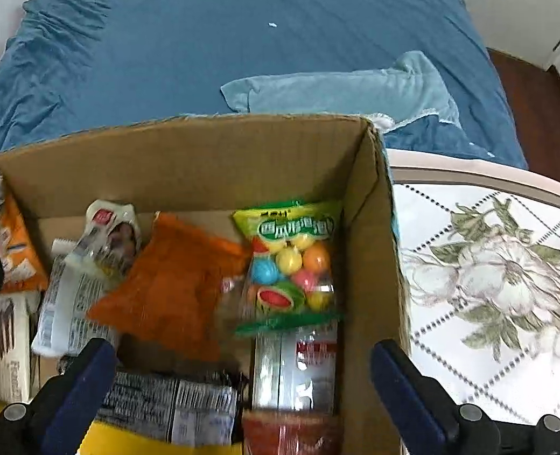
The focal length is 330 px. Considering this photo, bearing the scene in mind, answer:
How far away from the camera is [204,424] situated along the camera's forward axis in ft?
0.570

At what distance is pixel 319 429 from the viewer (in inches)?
7.26

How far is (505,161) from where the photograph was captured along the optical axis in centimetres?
62.6

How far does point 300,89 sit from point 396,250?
54.0 centimetres

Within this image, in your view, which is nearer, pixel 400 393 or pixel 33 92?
pixel 400 393

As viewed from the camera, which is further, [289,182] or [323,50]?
[323,50]

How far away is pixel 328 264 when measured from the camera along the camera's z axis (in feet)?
0.672

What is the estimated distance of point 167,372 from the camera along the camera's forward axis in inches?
7.67

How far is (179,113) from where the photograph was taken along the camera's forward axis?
2.211 feet

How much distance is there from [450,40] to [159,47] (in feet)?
2.565

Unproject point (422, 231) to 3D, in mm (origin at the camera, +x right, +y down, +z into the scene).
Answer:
(112, 2, 244)

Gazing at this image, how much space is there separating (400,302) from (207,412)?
134 millimetres

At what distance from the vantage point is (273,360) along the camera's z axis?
20.2 centimetres

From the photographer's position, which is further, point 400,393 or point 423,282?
point 423,282

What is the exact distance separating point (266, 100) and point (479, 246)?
0.501 m

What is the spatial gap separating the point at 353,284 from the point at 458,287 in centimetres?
8.8

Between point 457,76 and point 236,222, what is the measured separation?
76.1 cm

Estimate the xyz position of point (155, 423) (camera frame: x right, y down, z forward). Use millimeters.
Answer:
(-75, 122, 171)

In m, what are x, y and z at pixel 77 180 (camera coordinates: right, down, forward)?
(-0.131, -0.033, 0.188)

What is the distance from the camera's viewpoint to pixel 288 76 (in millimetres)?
619

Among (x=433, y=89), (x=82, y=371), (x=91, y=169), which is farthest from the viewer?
(x=433, y=89)

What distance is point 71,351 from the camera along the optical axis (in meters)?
0.198

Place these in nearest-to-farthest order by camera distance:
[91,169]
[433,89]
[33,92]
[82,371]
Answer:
1. [82,371]
2. [91,169]
3. [433,89]
4. [33,92]
